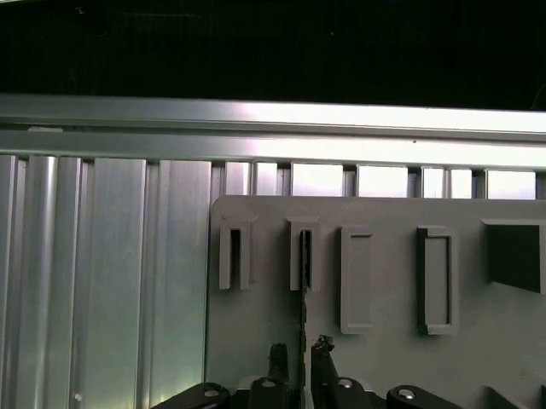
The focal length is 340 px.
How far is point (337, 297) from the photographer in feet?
0.638

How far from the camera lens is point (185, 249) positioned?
20.0 cm

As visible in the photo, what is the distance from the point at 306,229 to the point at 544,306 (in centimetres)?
15.2

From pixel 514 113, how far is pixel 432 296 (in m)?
0.124

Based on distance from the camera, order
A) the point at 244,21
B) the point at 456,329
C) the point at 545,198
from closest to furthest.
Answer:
1. the point at 456,329
2. the point at 545,198
3. the point at 244,21

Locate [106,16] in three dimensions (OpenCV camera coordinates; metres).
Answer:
(-0.448, -0.521, 0.903)

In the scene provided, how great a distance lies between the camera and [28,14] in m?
0.905

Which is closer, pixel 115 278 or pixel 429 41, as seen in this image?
pixel 115 278

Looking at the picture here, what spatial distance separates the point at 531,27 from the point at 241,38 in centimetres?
80.7

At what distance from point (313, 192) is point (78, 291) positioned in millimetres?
151

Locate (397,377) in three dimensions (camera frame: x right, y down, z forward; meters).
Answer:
(0.073, 0.098, 0.195)

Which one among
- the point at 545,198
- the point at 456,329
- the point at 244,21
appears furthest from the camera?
the point at 244,21

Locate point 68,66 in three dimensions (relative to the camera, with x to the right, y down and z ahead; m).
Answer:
(-0.545, -0.382, 0.897)

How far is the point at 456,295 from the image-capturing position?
18.5 cm

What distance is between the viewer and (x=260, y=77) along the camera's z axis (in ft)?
3.017

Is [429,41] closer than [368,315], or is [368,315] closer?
[368,315]

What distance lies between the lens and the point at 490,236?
0.193 m

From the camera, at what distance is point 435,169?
0.205 meters

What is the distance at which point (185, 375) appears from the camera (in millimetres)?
199

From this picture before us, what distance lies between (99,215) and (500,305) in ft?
0.795

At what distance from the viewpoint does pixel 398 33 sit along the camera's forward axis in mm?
926

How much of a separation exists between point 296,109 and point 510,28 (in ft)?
3.527

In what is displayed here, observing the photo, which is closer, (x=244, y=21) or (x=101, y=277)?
(x=101, y=277)
